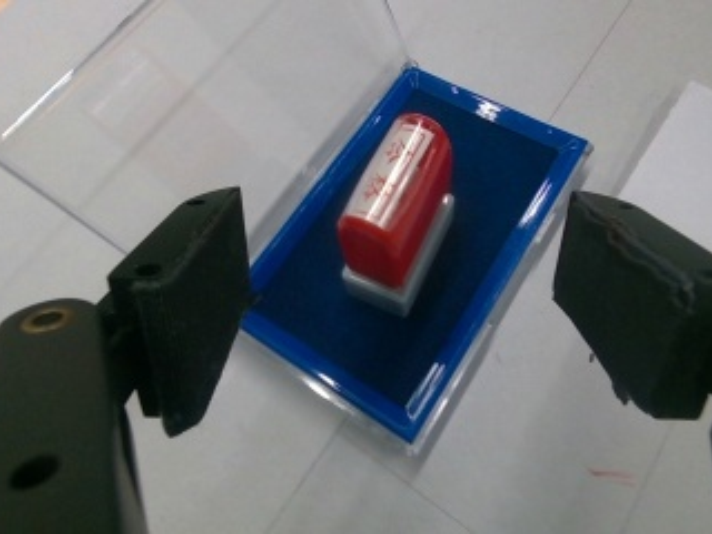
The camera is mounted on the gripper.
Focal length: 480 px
What is the distance between the camera and the red cylindrical stamp (cm)? Format: JSON
=> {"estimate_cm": 13.5}
Determine the length of the red cylindrical stamp. Use cm. Format: JSON
=> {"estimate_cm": 5.2}
